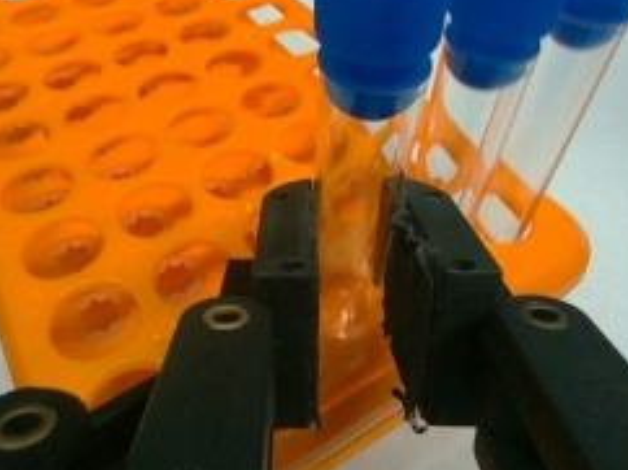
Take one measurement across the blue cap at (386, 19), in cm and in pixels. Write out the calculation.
Physical span ≈ 1.3 cm
Edges: (315, 19), (442, 19)
Apparent span = 442 - 315 = 127 px
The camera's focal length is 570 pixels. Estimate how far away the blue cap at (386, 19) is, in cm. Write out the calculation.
Distance from the camera = focal length * physical span / apparent span = 570 * 1.3 / 127 = 5.8 cm
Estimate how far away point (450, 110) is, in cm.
9.4
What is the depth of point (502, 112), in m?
0.092
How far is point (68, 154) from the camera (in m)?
0.151
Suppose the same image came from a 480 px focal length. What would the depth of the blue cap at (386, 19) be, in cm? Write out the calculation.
Distance from the camera = focal length * physical span / apparent span = 480 * 1.3 / 127 = 4.9 cm
